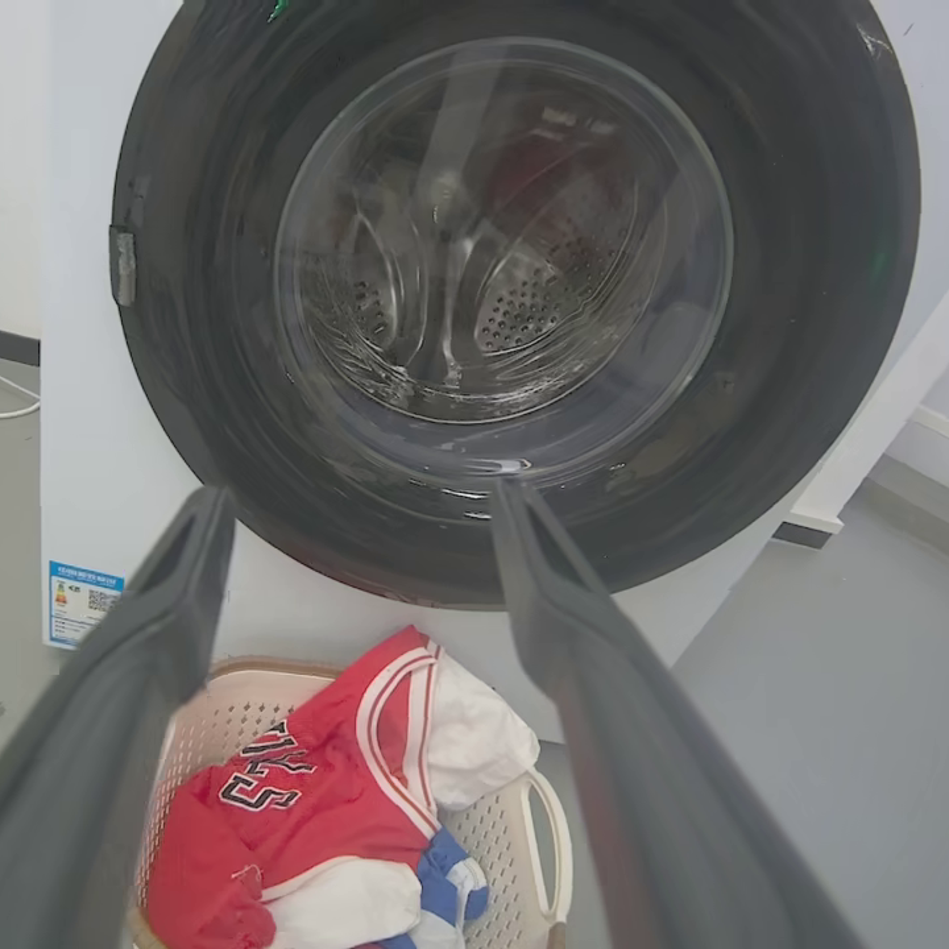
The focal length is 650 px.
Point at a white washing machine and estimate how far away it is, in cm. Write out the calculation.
Pixel: (505, 241)
Opposite edges: (42, 369), (877, 369)
Apparent size = 877 - 42 = 835 px
True size ~ 57.1 cm
Distance from the camera = focal length * true size / apparent size = 650 * 57.1 / 835 = 44.4 cm
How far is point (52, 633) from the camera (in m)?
0.629
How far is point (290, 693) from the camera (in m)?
0.560
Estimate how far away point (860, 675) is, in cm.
98.6
